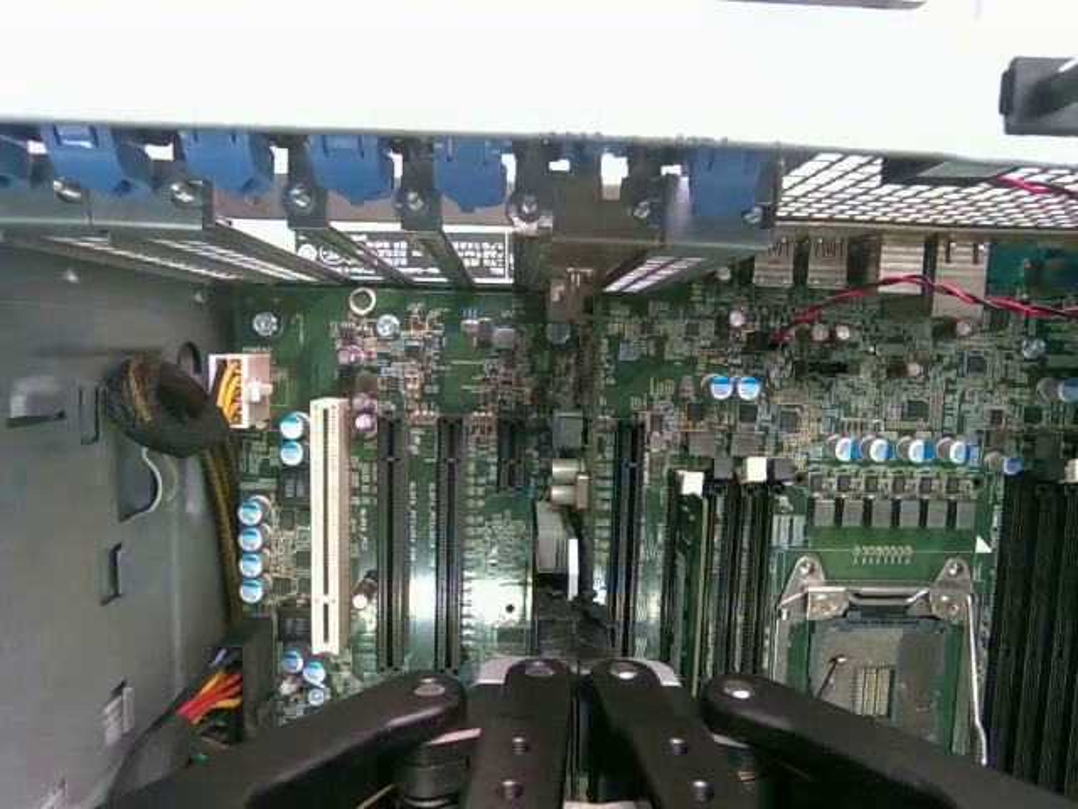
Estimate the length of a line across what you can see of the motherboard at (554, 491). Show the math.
Physical size ≈ 27.4 cm
Opposite edges: (242, 475), (1009, 516)
Apparent size = √((1009 − 242)² + (516 − 475)²) = 768 px
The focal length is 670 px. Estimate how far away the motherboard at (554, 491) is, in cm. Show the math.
Distance from the camera = focal length × physical size ÷ apparent size = 670 × 27.4 ÷ 768 = 23.9 cm
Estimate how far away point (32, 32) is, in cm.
7.4
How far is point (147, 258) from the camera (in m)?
0.158
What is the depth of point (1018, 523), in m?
0.239
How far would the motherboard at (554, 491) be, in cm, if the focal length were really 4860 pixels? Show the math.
Distance from the camera = focal length × physical size ÷ apparent size = 4860 × 27.4 ÷ 768 = 173.4 cm
